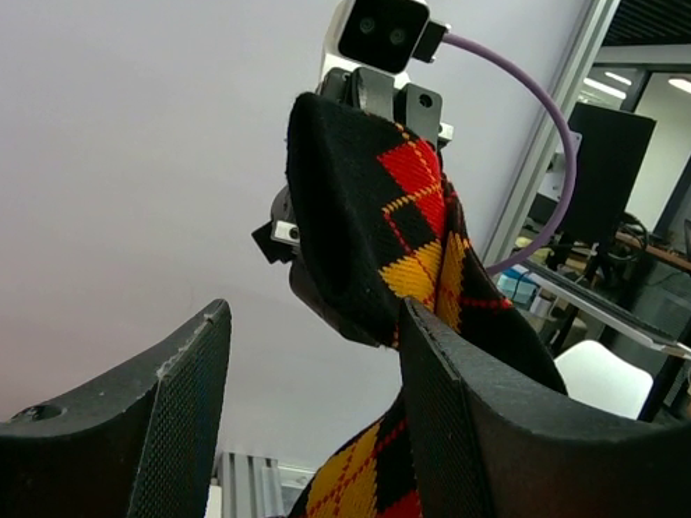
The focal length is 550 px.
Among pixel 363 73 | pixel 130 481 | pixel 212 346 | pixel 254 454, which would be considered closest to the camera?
pixel 130 481

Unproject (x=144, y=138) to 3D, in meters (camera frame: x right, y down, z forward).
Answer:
(-0.255, -0.152, 0.675)

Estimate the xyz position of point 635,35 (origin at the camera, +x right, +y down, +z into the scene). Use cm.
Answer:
(240.3, -185.2, 457.0)

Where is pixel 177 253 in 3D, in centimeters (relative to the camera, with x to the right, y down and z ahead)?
(-22.8, -0.8, 73.4)

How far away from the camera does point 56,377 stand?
753 mm

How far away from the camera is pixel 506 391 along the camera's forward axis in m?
0.087

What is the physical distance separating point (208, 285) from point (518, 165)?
0.481 m

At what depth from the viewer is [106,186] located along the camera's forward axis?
0.684 metres

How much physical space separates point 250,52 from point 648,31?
480.7cm

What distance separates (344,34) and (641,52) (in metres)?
5.195

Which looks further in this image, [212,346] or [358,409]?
[358,409]

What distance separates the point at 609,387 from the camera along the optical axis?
6.261 feet

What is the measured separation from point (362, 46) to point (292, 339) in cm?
57.6

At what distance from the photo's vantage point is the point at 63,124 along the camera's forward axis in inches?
25.52

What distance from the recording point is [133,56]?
641mm

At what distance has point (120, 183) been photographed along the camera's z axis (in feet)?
2.254

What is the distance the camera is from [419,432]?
0.119m

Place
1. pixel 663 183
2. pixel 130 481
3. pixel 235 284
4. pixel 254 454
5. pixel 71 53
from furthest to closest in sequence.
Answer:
pixel 663 183, pixel 254 454, pixel 235 284, pixel 71 53, pixel 130 481

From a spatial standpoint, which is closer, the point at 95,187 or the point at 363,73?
the point at 363,73

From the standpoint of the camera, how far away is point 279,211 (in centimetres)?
34.8

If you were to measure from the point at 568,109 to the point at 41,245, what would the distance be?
74.4cm

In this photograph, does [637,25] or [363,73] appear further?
[637,25]

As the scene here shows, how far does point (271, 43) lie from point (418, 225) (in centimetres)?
55.7
